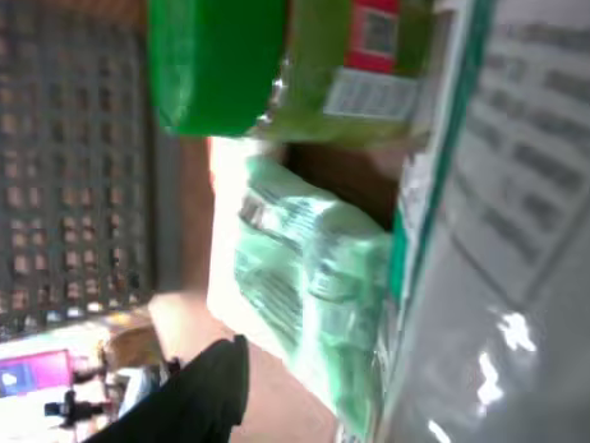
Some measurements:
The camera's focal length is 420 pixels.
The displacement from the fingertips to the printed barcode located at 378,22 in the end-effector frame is 0.011 m to the right, 0.071 m up and 0.056 m forward.
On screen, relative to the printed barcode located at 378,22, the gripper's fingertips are lower.
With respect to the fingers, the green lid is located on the left.
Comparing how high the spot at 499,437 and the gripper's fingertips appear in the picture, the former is lower.
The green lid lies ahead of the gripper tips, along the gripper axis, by 0.035 m.
